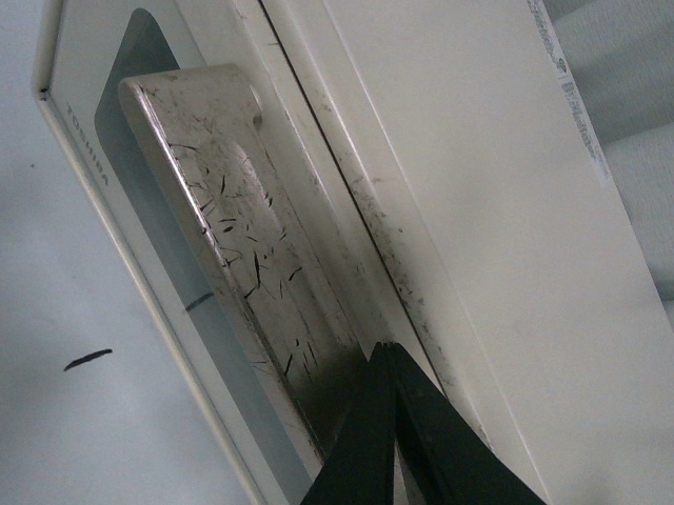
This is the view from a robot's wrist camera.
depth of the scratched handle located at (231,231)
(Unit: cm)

About 8.2 cm.

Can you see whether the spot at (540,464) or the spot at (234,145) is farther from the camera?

The spot at (540,464).

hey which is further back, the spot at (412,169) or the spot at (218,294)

The spot at (412,169).

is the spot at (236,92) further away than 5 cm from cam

Yes.

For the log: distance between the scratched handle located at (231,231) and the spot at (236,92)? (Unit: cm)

About 3.1 cm.

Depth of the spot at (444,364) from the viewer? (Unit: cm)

About 9.8 cm.

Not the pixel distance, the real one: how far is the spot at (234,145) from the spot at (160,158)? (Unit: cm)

About 1.5 cm.

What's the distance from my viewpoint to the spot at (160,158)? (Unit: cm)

About 7.9 cm.

